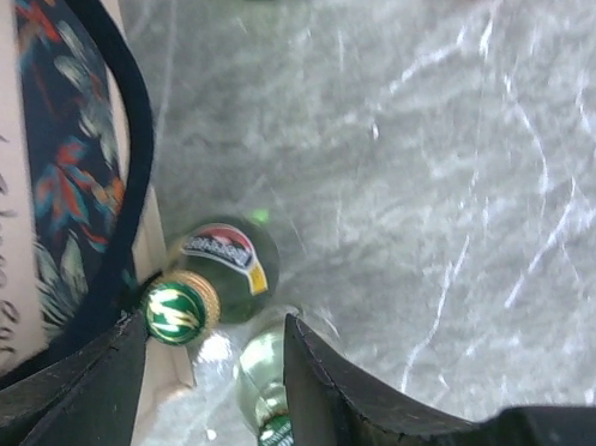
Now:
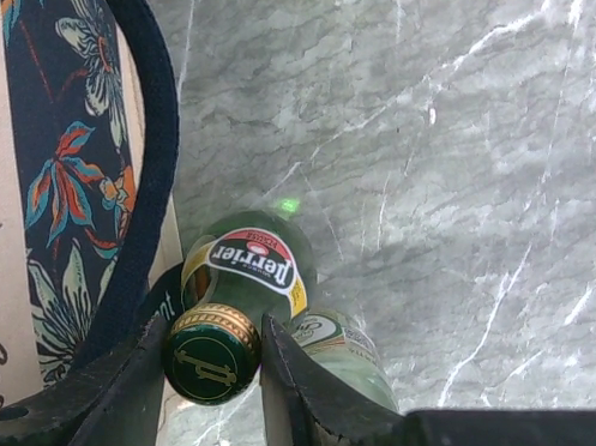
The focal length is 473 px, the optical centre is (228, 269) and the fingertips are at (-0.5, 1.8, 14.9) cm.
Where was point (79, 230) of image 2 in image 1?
[76, 225]
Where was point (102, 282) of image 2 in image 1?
[96, 270]
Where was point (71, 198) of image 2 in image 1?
[69, 198]
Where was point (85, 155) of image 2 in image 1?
[80, 164]
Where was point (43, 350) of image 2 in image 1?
[47, 318]
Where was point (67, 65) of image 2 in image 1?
[66, 94]
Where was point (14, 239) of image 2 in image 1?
[25, 224]
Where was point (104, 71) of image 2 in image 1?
[98, 103]
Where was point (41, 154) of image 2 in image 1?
[46, 160]
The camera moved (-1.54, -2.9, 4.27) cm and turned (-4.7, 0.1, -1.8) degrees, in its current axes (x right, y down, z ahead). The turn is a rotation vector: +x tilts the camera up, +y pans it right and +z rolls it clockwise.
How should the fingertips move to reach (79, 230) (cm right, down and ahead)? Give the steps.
In image 1: (76, 225)
Lens distortion: small
With the camera's turn undone = (76, 225) rotated by (4.7, -0.1, 1.8) degrees = (75, 181)
Disparity in y = 181 − 230 = -49 px
Pixels from centre = 181 − 269 = -88 px
Depth = (focal length × move down − pixels from centre × move ahead) / disparity = (473 × (-2.9) − (-88) × 4.27) / (-49) = (-1371.7 − (-375.76)) / (-49) = -995.94 / (-49) = 20.3 cm
Right of the camera = (x − centre x) × depth / focal length = (79 − 228) × 20.3 / 473 = -6.4 cm
Down from the camera = (y − centre y) × depth / focal length = (230 − 269) × 20.3 / 473 = -1.7 cm
From the fingertips = (right, down, depth) − fingertips = (-6.4, -1.7, 20.3) − (-0.5, 1.8, 14.9) = (-5.9, -3.5, 5.4) cm
Would the fingertips close on that exact spot? no
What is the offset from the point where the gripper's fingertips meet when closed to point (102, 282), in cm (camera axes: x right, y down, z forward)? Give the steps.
In image 1: (96, 270)
Lens distortion: small
With the camera's turn undone = (96, 270) rotated by (4.7, -0.1, 1.8) degrees = (95, 227)
Disparity in y = 227 − 282 = -55 px
Pixels from centre = 227 − 269 = -42 px
Depth = (focal length × move down − pixels from centre × move ahead) / disparity = (473 × (-2.9) − (-42) × 4.27) / (-55) = (-1371.7 − (-179.34)) / (-55) = -1192.36 / (-55) = 21.7 cm
Right of the camera = (x − centre x) × depth / focal length = (102 − 228) × 21.7 / 473 = -5.8 cm
Down from the camera = (y − centre y) × depth / focal length = (282 − 269) × 21.7 / 473 = 0.6 cm
From the fingertips = (right, down, depth) − fingertips = (-5.8, 0.6, 21.7) − (-0.5, 1.8, 14.9) = (-5.3, -1.2, 6.8) cm
Would the fingertips close on that exact spot? no
